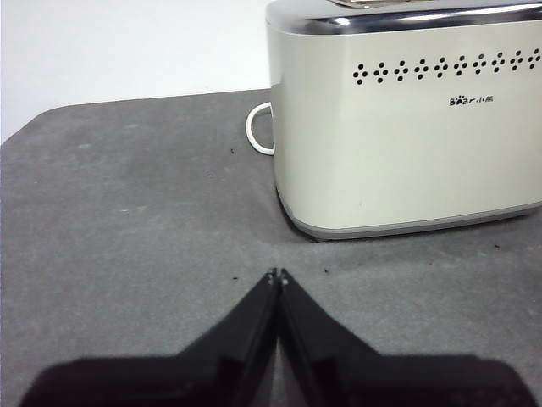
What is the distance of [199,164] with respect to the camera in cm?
48.1

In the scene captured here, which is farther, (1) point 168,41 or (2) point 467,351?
(1) point 168,41

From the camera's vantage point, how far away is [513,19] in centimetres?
24.0

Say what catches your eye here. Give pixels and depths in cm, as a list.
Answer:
- worktop [128,220]: 38.6 cm

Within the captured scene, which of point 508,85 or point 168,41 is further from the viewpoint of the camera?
point 168,41

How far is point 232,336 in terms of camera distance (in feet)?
0.28

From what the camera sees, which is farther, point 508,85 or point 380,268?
point 380,268

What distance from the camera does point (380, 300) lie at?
0.28m

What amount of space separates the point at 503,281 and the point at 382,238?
0.10 m

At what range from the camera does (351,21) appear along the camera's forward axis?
0.23 meters

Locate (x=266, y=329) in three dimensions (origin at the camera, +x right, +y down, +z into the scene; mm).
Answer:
(-3, 32, 97)

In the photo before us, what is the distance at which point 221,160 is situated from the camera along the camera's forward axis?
1.604 feet

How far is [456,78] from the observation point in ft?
0.84

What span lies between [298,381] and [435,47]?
0.750ft

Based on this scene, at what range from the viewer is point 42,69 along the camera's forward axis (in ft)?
2.24

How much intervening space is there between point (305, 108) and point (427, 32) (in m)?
0.09

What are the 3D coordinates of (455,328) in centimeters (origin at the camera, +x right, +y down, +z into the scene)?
(11.8, 8.3, 25.7)

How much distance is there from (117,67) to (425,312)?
0.67m
